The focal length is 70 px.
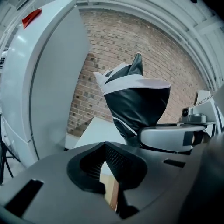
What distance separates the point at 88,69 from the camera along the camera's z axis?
0.638 meters

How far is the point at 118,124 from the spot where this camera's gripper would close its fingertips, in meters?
0.035

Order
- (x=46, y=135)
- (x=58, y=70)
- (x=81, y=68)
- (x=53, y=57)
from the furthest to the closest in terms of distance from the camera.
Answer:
1. (x=81, y=68)
2. (x=46, y=135)
3. (x=58, y=70)
4. (x=53, y=57)

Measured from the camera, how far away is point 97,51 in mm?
593

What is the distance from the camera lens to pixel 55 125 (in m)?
0.457

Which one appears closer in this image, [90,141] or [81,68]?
[90,141]

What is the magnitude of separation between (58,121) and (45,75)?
433 mm

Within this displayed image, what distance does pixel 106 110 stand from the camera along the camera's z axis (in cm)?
77.8

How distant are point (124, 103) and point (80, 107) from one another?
0.747m

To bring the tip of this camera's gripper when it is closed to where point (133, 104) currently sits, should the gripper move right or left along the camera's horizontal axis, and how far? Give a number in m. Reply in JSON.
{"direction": "right", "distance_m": 0.043}

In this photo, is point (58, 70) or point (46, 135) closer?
point (58, 70)

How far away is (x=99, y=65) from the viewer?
64.1cm

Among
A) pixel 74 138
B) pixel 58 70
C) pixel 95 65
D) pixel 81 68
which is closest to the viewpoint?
pixel 58 70

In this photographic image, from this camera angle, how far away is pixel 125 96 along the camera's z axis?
4.18 inches

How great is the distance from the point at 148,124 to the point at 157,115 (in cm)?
2.5

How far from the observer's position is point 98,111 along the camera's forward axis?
2.531ft

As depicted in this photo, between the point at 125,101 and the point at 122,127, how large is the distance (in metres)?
0.045

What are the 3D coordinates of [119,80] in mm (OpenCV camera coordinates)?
(13, -52, 104)

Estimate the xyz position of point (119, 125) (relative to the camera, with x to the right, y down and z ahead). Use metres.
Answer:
(0.014, 0.025, 0.119)

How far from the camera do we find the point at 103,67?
0.652 metres

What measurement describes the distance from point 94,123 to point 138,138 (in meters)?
0.550

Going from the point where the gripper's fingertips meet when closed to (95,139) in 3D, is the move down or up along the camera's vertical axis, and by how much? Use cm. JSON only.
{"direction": "down", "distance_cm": 13.4}

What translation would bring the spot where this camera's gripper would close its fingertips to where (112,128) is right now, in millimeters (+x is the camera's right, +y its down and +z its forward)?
(21, 118, 583)

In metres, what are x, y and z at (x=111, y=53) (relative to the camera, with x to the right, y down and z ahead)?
(0.018, -0.666, 0.617)

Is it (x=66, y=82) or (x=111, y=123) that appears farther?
(x=111, y=123)

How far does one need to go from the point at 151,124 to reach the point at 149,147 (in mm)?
42

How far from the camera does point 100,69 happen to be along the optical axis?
2.146ft
